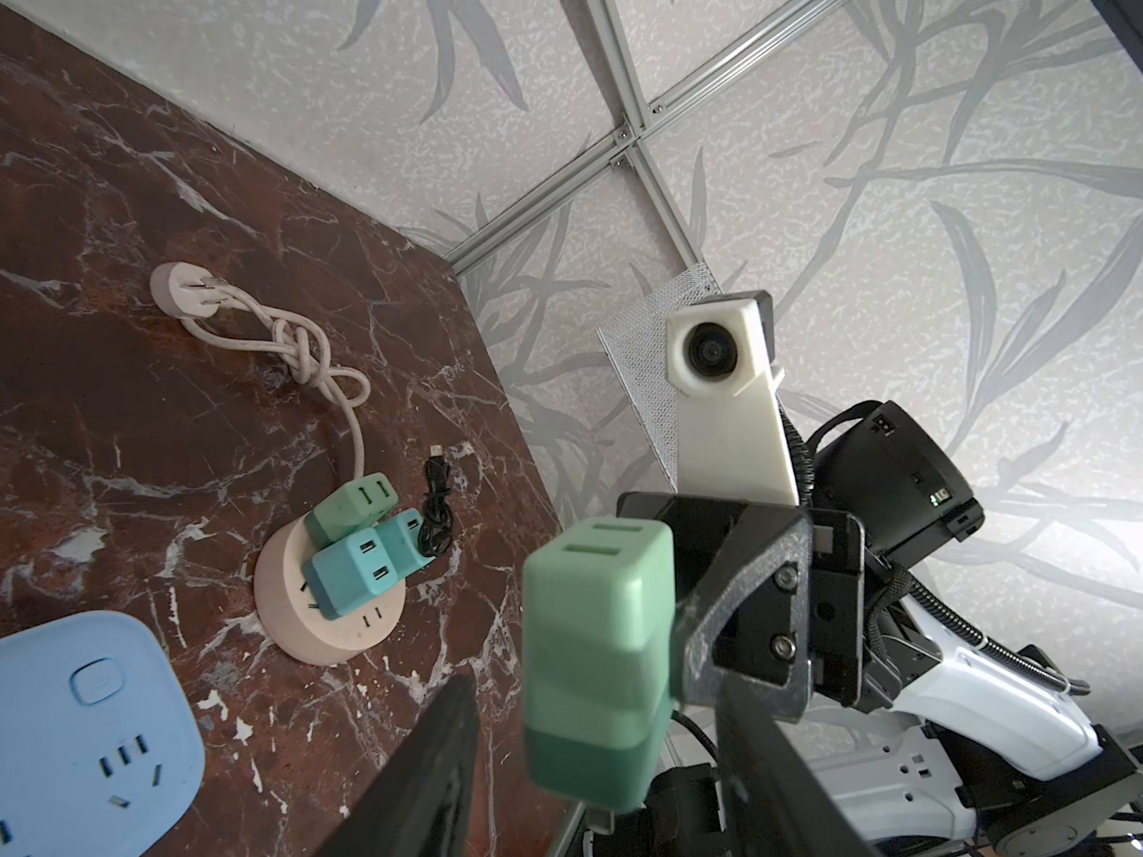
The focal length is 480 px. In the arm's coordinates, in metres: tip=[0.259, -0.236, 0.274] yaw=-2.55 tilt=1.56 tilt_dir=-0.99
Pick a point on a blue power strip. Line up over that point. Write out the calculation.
Blue power strip: pixel (61, 757)
Where the gripper would land: (595, 705)
Offset right in the picture ~ -0.021 m
Offset up in the picture ~ 0.054 m (as if seen from straight overhead; perspective puts the point's pixel below the landing spot)
Picture right, in the arm's axes = (cos(yaw), sin(yaw)) = (cos(-2.55), sin(-2.55)) = (-0.830, -0.558)
Picture up, in the arm's axes = (-sin(yaw), cos(yaw)) = (0.558, -0.830)
Move = offset right * picture right + offset up * picture up = -0.021 * (-0.830, -0.558) + 0.054 * (0.558, -0.830) = (0.048, -0.033) m
New position = tip + move = (0.259, -0.236) + (0.048, -0.033) = (0.307, -0.269) m
Length of the move = sqrt(0.048**2 + (-0.033)**2) = 0.058 m
Lined up to begin with (within 0.02 m)? 0.058 >= 0.02, so no
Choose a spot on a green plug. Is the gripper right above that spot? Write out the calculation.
Green plug: pixel (599, 578)
Where the gripper would land: (595, 705)
Offset right in the picture ~ -0.025 m
Offset up in the picture ~ 0.001 m
Picture right, in the arm's axes = (cos(yaw), sin(yaw)) = (cos(-2.55), sin(-2.55)) = (-0.830, -0.558)
Picture up, in the arm's axes = (-sin(yaw), cos(yaw)) = (0.558, -0.830)
Move = offset right * picture right + offset up * picture up = -0.025 * (-0.830, -0.558) + 0.001 * (0.558, -0.830) = (0.021, 0.013) m
New position = tip + move = (0.259, -0.236) + (0.021, 0.013) = (0.280, -0.223) m
Length of the move = sqrt(0.021**2 + 0.013**2) = 0.025 m
Lined up (within 0.02 m)? 0.025 >= 0.02, so no
